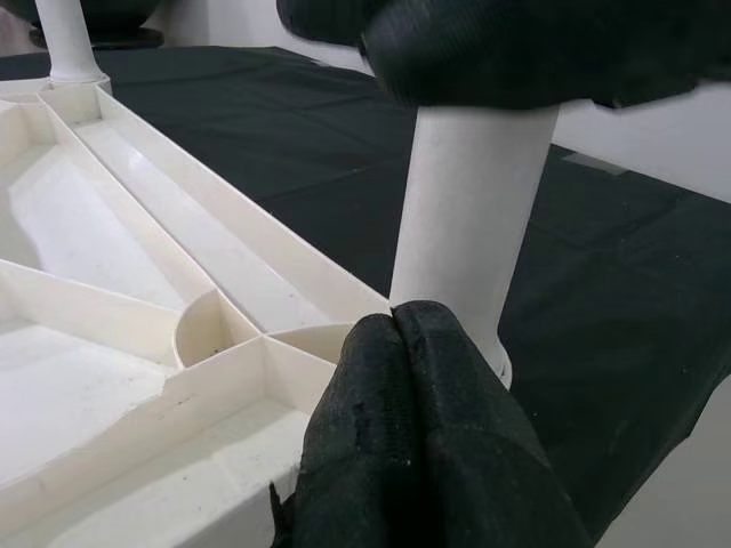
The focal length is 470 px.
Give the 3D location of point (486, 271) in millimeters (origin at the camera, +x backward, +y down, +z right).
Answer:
(-157, -1, 40)

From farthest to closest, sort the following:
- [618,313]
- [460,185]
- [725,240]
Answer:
[725,240], [618,313], [460,185]

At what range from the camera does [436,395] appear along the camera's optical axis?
6.4cm

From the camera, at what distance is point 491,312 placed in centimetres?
16.5

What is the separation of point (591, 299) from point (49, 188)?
35.6 centimetres

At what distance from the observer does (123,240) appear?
24.9 centimetres

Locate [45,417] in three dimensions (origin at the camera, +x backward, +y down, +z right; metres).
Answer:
(-0.159, 0.049, -0.111)

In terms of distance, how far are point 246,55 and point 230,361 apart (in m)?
0.833

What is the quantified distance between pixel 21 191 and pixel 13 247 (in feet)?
0.240

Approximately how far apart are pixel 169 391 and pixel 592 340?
0.771ft

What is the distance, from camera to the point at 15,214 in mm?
259

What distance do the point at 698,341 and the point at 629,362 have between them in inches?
2.52

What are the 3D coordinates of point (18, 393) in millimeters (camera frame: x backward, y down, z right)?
(-166, 43, -126)

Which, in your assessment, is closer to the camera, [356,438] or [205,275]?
[356,438]

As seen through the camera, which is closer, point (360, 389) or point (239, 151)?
point (360, 389)

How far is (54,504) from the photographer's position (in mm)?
120

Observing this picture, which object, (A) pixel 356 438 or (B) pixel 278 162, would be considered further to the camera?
(B) pixel 278 162

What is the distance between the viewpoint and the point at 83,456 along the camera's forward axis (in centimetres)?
12.4

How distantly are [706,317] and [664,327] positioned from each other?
0.138 feet

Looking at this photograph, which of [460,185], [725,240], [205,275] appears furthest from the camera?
[725,240]

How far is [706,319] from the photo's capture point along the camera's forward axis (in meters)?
0.308

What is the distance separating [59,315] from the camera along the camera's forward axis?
0.190m

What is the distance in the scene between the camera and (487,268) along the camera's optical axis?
0.513 ft
